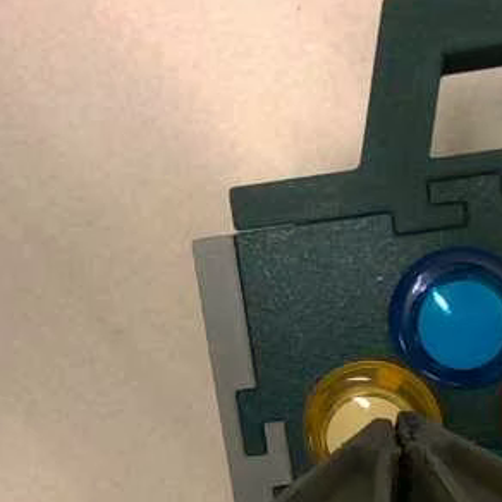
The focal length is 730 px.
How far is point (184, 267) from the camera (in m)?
0.262
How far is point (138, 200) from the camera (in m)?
0.260
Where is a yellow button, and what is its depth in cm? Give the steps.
Position in the image: (358, 399)
Endpoints: (304, 422), (425, 381)
Apparent size = √((425 − 304)² + (422 − 381)²) = 128 px
True size ≈ 3.0 cm
Distance = focal length × true size / apparent size = 730 × 3.0 / 128 = 17.1 cm
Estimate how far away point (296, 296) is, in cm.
17.1
